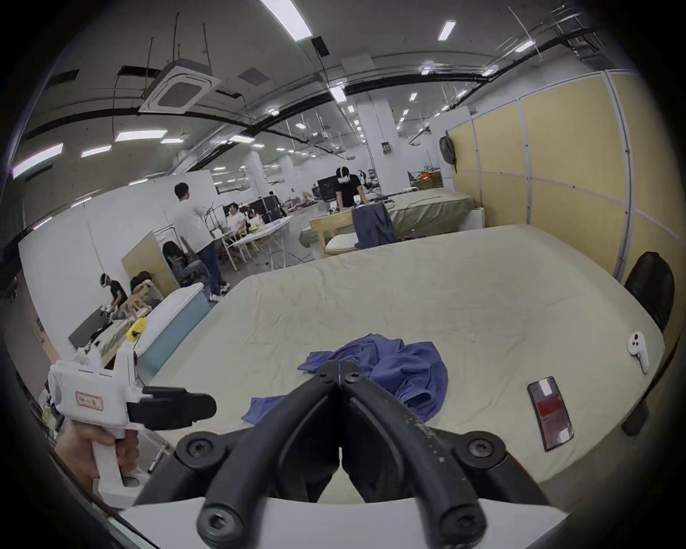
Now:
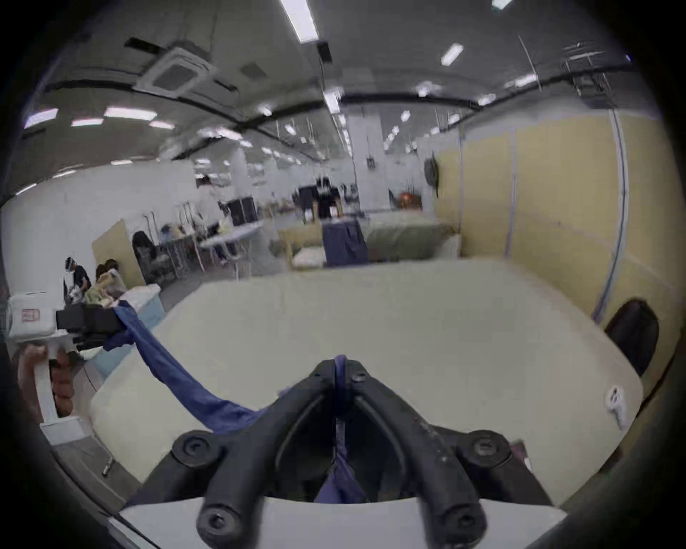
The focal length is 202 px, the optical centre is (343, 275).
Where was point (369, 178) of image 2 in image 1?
[386, 162]
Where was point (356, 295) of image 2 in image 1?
[391, 269]
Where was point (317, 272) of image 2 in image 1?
[351, 255]
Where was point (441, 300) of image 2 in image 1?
[469, 266]
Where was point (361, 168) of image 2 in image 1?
[377, 153]
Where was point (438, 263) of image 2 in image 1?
[463, 235]
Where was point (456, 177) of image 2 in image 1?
[472, 151]
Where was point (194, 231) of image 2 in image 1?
[222, 234]
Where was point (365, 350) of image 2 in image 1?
[406, 313]
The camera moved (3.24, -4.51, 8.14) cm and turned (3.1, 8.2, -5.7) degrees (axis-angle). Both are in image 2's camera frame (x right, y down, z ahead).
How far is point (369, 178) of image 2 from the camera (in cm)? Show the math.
In image 1: (386, 162)
Lens distortion: too large to triangulate
Depth ≈ 610.1 cm
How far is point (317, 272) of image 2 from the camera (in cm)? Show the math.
In image 1: (351, 255)
Lens distortion: small
Corrected for the turn = (351, 255) rotated by (-3.1, -8.2, 5.7) degrees = (323, 265)
Shift in y = 265 − 272 = -7 px, too small to triangulate
Depth ≈ 112.7 cm
